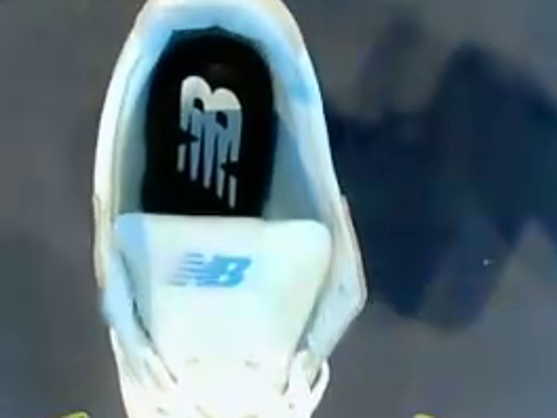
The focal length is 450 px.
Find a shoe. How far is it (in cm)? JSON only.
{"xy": [228, 260], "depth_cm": 14.0}
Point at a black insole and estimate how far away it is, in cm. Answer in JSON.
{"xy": [209, 91], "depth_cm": 18.9}
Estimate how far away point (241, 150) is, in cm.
19.9
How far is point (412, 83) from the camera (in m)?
0.24
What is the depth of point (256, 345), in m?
0.16
